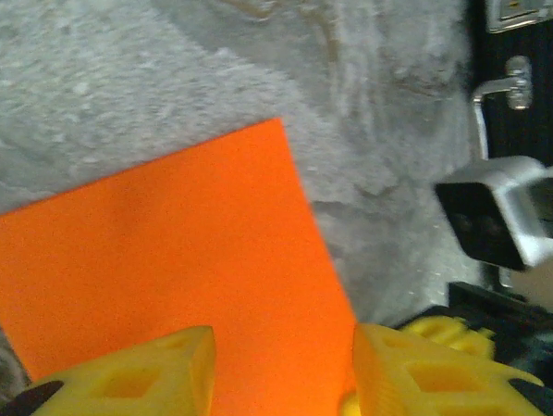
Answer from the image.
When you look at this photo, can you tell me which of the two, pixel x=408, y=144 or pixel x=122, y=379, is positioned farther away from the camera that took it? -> pixel x=408, y=144
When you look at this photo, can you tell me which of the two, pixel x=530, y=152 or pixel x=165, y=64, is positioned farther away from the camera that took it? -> pixel x=530, y=152
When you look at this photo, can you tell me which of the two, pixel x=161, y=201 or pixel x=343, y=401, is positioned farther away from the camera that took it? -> pixel x=343, y=401
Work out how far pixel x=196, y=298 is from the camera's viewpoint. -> around 11.5 centimeters
